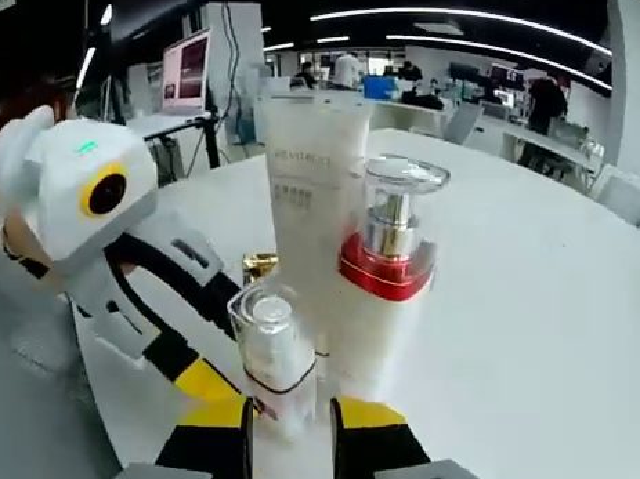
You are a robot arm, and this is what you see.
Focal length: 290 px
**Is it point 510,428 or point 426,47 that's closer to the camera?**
Point 510,428.

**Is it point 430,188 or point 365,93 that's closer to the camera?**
Point 430,188.

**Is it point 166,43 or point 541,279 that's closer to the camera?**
Point 541,279.

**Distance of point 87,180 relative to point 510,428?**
11.9in.

